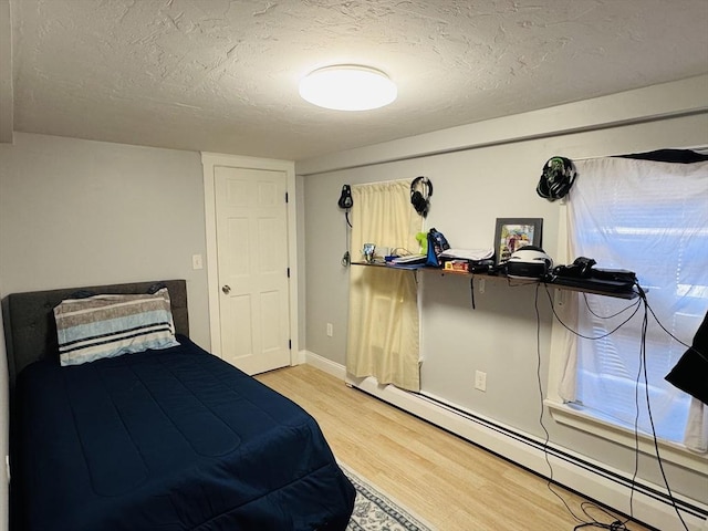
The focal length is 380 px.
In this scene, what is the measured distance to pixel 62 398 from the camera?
1.98 m

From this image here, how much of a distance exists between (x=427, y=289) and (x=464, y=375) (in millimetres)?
678

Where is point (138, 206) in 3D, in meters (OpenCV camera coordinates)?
(-1.72, -0.47, 3.08)

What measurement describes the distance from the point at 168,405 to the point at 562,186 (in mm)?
2368

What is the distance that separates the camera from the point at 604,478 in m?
2.07

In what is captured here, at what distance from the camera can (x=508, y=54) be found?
1452 millimetres

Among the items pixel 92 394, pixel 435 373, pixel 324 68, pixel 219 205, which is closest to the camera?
pixel 324 68

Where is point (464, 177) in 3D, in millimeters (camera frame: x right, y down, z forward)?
(760, -607, 2654)

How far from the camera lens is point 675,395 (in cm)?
185

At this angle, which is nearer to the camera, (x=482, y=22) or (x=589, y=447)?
(x=482, y=22)

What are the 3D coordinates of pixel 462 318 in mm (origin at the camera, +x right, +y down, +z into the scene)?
(776, 374, 2738)

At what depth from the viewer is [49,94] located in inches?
72.1

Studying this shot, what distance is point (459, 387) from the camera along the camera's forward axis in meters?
2.81

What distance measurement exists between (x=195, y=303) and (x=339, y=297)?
4.33 feet

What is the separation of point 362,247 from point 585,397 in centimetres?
196

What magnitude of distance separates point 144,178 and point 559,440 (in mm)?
3483

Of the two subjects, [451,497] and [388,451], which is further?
[388,451]

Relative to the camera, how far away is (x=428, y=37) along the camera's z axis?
1312mm

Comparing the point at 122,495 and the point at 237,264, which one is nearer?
the point at 122,495

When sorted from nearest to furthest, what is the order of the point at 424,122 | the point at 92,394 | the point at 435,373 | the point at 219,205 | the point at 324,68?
the point at 324,68 < the point at 92,394 < the point at 424,122 < the point at 435,373 < the point at 219,205

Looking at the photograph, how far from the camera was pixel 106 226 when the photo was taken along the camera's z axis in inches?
116

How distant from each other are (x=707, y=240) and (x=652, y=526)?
1.43 metres

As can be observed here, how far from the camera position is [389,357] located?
3193 mm
